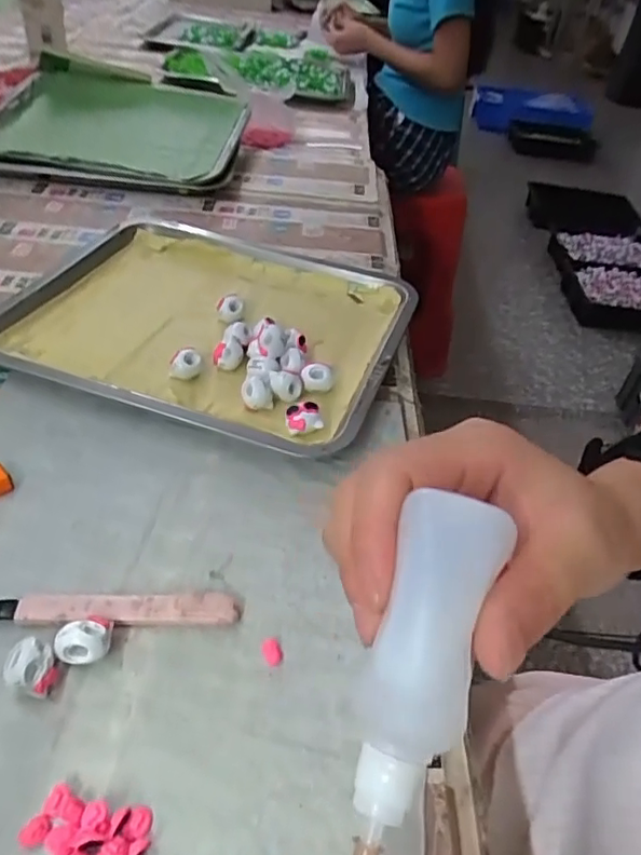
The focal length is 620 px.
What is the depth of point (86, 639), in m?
0.304
